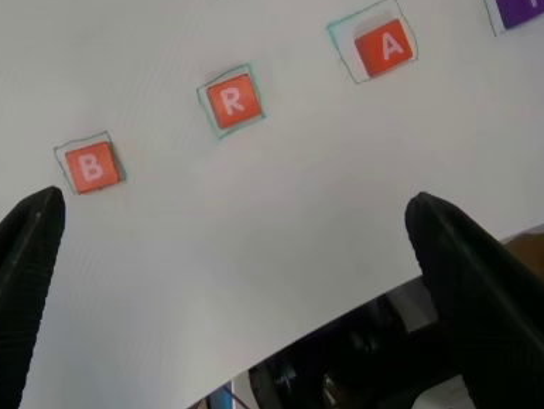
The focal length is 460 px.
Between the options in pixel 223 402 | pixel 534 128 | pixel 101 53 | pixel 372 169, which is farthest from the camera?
pixel 223 402

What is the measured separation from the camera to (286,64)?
0.341 meters

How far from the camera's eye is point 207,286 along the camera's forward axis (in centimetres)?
33.9

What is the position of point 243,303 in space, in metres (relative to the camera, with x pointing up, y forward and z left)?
(-0.076, 0.348, 0.023)

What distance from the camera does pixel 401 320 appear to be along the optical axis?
91.2 cm

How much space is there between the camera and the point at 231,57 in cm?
33.0

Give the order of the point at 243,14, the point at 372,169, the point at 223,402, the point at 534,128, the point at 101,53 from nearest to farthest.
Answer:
the point at 101,53
the point at 243,14
the point at 372,169
the point at 534,128
the point at 223,402

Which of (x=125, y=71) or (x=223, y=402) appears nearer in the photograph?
(x=125, y=71)

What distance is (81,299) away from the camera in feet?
1.028

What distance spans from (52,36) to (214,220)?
0.557 feet

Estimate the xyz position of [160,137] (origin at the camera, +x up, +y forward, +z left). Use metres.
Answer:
(0.048, 0.320, 0.080)

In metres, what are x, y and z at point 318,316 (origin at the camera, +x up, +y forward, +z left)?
(-0.088, 0.365, -0.035)

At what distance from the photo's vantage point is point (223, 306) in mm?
343

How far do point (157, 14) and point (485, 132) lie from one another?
0.267 m

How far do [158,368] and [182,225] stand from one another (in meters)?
0.111

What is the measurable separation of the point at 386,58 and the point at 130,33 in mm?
182

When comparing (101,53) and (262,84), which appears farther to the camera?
(262,84)

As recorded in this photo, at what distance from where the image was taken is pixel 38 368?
12.13 inches

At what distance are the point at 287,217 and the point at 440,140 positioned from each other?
5.29 inches

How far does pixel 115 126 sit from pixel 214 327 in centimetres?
16.6

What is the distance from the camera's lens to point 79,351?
1.036ft

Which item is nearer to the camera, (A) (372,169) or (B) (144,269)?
(B) (144,269)

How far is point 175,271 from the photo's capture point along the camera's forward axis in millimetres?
331
